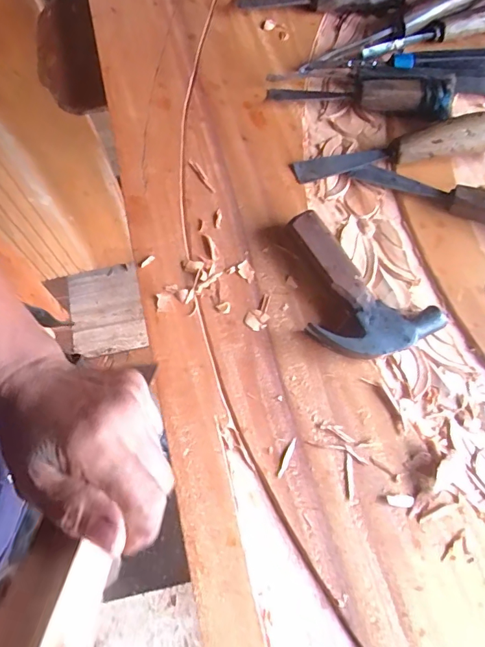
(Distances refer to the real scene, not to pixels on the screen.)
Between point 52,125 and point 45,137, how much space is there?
0.119 ft

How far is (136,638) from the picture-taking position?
3.806ft

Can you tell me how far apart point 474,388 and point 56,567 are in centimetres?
33.5

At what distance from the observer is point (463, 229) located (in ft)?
1.383

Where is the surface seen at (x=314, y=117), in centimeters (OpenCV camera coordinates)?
(7.7, -22.3, 45.9)

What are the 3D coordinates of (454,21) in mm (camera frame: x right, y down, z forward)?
(234, -334, 461)

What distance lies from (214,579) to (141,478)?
13.9cm

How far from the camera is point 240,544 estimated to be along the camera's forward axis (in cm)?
35.4

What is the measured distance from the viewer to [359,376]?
0.386m

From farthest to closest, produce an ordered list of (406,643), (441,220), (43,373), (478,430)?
(441,220) → (478,430) → (406,643) → (43,373)

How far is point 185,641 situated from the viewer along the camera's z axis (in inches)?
45.06

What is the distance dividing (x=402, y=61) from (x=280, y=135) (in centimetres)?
15.7

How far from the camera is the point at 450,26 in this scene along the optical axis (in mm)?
462

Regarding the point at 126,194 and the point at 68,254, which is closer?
the point at 126,194

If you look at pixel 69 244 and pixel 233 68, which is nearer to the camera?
pixel 233 68

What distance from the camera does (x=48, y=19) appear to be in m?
0.531

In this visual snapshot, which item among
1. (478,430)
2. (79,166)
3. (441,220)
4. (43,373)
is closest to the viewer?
(43,373)

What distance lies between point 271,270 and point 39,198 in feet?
2.698

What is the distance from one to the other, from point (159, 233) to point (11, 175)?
2.333ft

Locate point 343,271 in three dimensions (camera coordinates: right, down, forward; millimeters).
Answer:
(87, -46, 383)

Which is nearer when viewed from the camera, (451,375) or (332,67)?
(451,375)

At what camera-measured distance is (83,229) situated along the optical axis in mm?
1134

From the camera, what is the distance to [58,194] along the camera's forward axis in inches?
39.79
